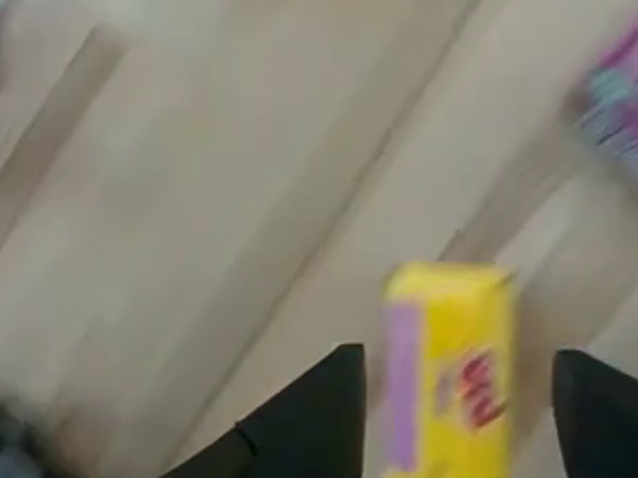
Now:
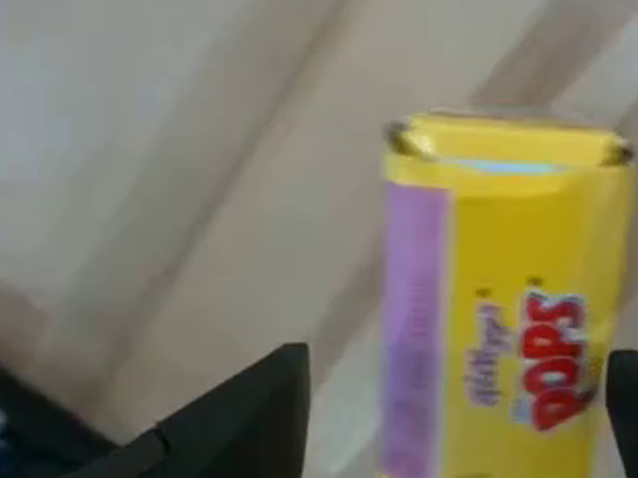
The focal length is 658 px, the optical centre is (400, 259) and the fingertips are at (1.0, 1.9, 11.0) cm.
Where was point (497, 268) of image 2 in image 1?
[448, 341]
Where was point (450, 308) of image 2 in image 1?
[423, 365]
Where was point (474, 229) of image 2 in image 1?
[436, 321]
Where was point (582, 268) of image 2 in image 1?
[492, 338]
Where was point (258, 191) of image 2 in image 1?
[287, 326]
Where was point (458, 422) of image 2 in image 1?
[429, 430]
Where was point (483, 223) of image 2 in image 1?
[440, 317]
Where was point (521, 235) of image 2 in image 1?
[459, 323]
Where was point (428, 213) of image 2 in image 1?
[411, 314]
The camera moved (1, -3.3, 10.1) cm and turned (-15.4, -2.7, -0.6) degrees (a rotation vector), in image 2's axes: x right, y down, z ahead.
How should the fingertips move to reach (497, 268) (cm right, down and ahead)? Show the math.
In image 1: (448, 341)
Lens distortion: small
With the camera's turn undone = (448, 341) rotated by (15.4, 2.7, 0.6) degrees = (480, 164)
Parallax in y = 164 − 268 = -104 px
Pixels from centre = 164 − 259 = -95 px
Depth = (focal length × move down − pixels from centre × move ahead) ÷ parallax = (658 × (-3.3) − (-95) × 10.1) ÷ (-104) = (-2171.4 − (-959.5)) ÷ (-104) = -1211.9 ÷ (-104) = 11.7 cm
Right of the camera = (x − centre x) × depth ÷ focal length = (497 − 400) × 11.7 ÷ 658 = 1.7 cm
Down from the camera = (y − centre y) × depth ÷ focal length = (268 − 259) × 11.7 ÷ 658 = 0.2 cm
From the fingertips = (right, down, depth) − fingertips = (1.7, 0.2, 11.7) − (1.0, 1.9, 11.0) = (0.7, -1.7, 0.7) cm
Between the fingers? maybe
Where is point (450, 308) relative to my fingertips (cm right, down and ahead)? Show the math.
In image 1: (423, 365)
Lens distortion: small
With the camera's turn undone = (423, 365) rotated by (15.4, 2.7, 0.6) degrees = (454, 187)
Parallax in y = 187 − 308 = -121 px
Pixels from centre = 187 − 259 = -72 px
Depth = (focal length × move down − pixels from centre × move ahead) ÷ parallax = (658 × (-3.3) − (-72) × 10.1) ÷ (-121) = (-2171.4 − (-727.2)) ÷ (-121) = -1444.2 ÷ (-121) = 11.9 cm
Right of the camera = (x − centre x) × depth ÷ focal length = (450 − 400) × 11.9 ÷ 658 = 0.9 cm
Down from the camera = (y − centre y) × depth ÷ focal length = (308 − 259) × 11.9 ÷ 658 = 0.9 cm
From the fingertips = (right, down, depth) − fingertips = (0.9, 0.9, 11.9) − (1.0, 1.9, 11.0) = (-0.1, -1.0, 0.9) cm
Between the fingers? maybe
